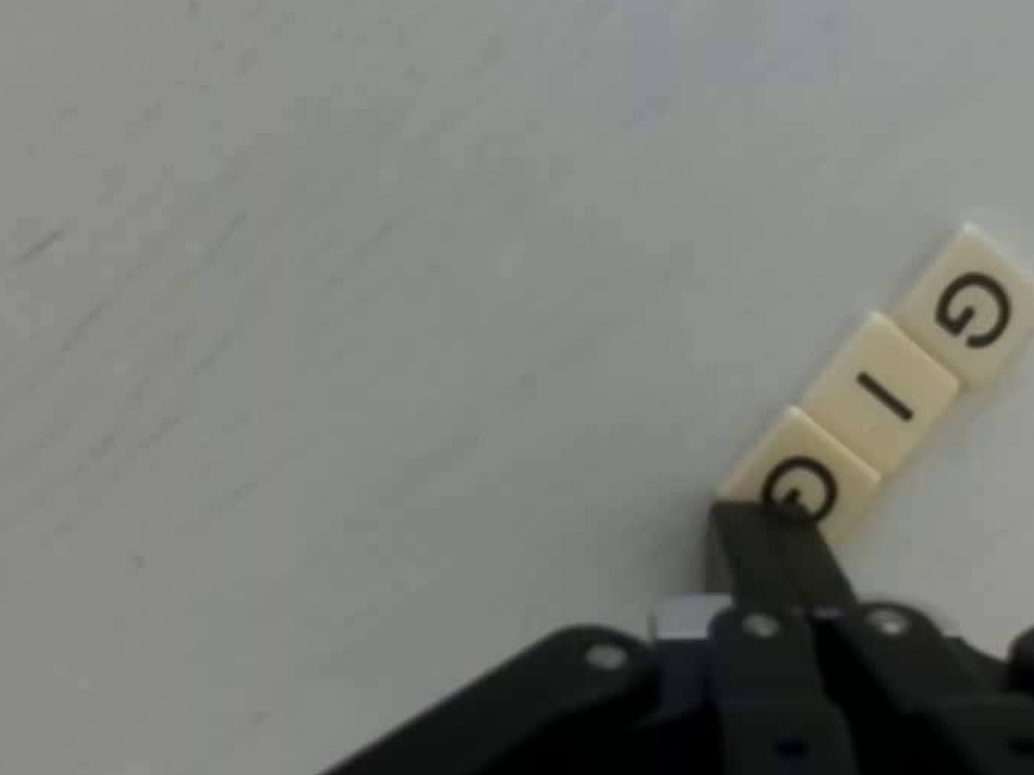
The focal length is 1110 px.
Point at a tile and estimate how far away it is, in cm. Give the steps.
Location: (880, 395)
Endpoints: (841, 442), (921, 347)
Apparent size = √((921 - 841)² + (442 - 347)²) = 124 px
Actual size ≈ 1.9 cm
Depth = focal length · actual size / apparent size = 1110 · 1.9 / 124 = 17.0 cm
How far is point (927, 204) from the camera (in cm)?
16.7
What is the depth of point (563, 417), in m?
0.166
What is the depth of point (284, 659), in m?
0.168
